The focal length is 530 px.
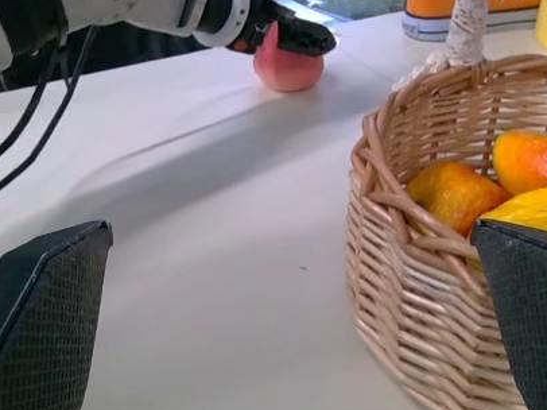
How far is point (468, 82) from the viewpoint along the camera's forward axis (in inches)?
12.07

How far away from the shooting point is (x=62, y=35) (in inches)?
12.31

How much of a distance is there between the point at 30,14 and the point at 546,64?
0.29 m

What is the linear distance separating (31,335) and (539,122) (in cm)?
32.8

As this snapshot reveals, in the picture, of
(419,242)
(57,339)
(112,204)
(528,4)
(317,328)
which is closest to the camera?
(57,339)

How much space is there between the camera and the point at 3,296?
0.216 feet

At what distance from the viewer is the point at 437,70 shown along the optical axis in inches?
11.77

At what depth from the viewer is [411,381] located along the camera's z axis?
8.99 inches

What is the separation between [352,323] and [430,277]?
0.09 meters

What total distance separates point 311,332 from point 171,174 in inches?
7.62

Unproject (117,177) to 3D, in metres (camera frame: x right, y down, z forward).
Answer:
(-0.123, -0.022, 0.415)

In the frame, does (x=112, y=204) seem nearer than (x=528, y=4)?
Yes

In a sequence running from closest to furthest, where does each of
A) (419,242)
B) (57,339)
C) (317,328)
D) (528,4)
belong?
(57,339) → (419,242) → (317,328) → (528,4)

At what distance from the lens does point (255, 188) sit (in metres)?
0.39

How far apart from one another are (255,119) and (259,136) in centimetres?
3.2

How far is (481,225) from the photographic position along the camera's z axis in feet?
0.34

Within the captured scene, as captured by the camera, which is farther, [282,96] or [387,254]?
[282,96]

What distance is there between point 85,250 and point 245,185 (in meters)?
0.31

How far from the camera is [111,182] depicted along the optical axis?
40.9 centimetres

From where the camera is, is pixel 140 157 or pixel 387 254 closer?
pixel 387 254

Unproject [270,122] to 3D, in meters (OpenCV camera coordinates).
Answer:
(-0.003, -0.075, 0.484)

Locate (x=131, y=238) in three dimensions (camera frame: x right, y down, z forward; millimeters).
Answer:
(-95, 22, 350)

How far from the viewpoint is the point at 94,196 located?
393mm
